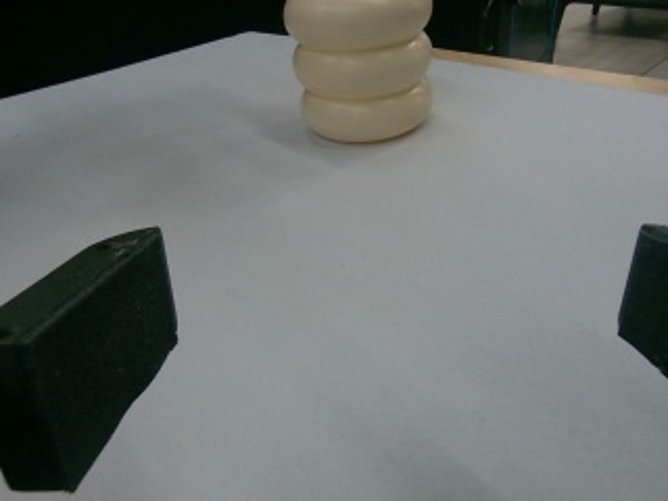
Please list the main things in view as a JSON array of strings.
["ringed cream object", "table with a pale surface", "two dark gripper fingers"]
i need the depth for the spot at [241, 420]
165 mm
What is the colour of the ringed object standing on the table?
The ringed object is cream-coloured.
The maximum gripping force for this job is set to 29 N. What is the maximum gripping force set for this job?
29 N
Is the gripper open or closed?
It is open.
How do the spot at [520, 437] and the spot at [320, 26] compare, which is closer to the camera?
the spot at [520, 437]
How far off is the spot at [366, 72] from whoever took this picture?
299 mm
